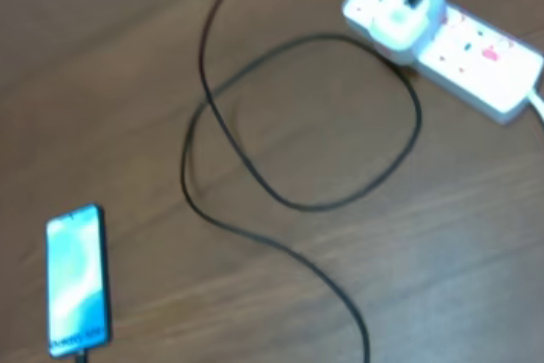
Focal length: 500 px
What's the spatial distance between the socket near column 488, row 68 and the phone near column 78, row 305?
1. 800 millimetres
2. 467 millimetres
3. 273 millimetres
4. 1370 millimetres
2
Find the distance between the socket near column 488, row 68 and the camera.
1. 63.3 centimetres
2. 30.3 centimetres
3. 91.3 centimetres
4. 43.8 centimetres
4
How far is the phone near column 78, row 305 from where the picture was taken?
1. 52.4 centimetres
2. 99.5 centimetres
1
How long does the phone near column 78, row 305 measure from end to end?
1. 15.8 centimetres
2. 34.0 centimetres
1
